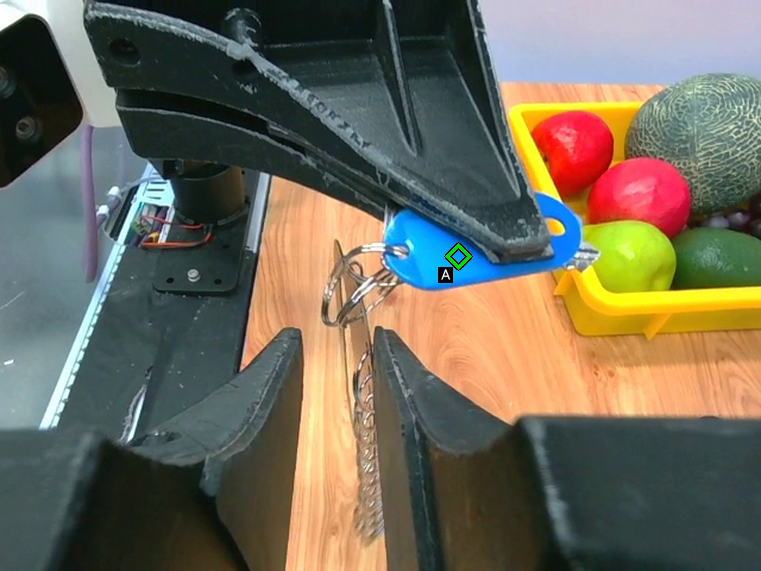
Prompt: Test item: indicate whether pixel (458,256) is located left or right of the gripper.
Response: Right

